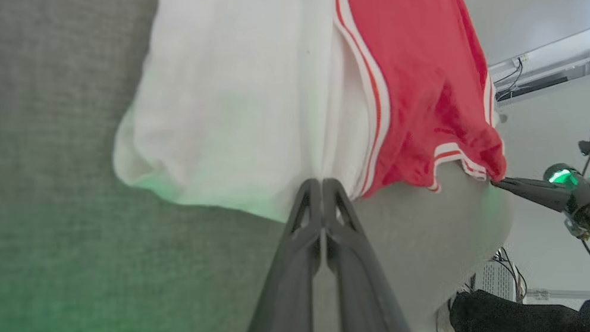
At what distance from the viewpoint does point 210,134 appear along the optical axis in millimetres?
96

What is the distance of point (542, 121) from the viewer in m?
1.218

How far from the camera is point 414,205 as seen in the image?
8.36 inches

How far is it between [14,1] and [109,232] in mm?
64

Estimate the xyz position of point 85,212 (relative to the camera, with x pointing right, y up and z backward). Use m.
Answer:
(-0.057, -0.012, -0.085)

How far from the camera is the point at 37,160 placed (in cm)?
7.8

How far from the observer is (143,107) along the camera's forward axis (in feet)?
0.284

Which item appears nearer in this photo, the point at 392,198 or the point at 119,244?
the point at 119,244

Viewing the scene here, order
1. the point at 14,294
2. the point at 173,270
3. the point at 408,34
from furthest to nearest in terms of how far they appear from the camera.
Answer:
the point at 408,34 > the point at 173,270 > the point at 14,294

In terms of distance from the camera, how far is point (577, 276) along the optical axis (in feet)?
3.735

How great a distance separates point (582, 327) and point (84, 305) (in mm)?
986

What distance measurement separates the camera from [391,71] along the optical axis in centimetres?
15.5

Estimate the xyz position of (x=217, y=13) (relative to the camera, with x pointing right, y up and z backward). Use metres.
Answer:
(-0.027, 0.052, -0.100)

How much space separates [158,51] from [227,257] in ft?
0.238

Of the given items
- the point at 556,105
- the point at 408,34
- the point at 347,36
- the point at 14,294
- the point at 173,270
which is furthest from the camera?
the point at 556,105

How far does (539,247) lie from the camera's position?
123.7 cm

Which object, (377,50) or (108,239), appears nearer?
(108,239)

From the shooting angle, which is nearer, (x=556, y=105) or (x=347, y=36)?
(x=347, y=36)

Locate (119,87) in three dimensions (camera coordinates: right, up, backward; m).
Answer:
(-0.051, 0.023, -0.088)

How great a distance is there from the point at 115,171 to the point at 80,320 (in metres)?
0.041

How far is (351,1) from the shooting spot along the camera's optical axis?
0.143 m

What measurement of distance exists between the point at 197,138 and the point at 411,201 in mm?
167

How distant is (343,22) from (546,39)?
1418 mm
